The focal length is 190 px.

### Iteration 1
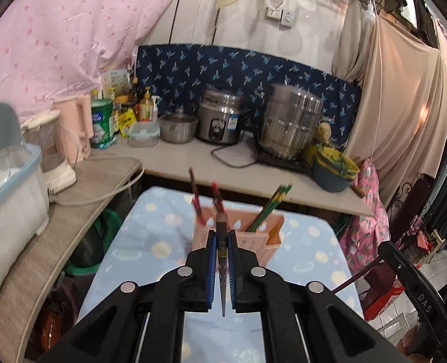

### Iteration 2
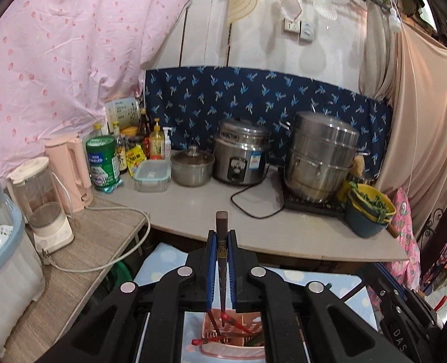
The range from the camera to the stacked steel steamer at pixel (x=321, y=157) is 574 mm.
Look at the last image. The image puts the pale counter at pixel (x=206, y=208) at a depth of 650 mm.
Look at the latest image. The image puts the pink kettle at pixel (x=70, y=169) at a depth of 421 mm.
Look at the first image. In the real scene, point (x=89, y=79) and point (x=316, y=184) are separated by 1197 mm, point to point.
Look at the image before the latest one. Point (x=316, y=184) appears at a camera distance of 793 mm.
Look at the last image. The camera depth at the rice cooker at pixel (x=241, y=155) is 725 mm.
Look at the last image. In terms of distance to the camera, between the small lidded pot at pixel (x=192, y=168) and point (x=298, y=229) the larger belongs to the small lidded pot at pixel (x=192, y=168).
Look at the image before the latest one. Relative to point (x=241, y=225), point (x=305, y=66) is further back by 473 mm.
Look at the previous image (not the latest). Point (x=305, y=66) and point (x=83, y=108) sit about 1120 mm from each other.
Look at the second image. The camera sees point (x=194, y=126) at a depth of 1037 mm.
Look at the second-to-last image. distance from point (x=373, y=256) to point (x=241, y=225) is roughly 944 mm
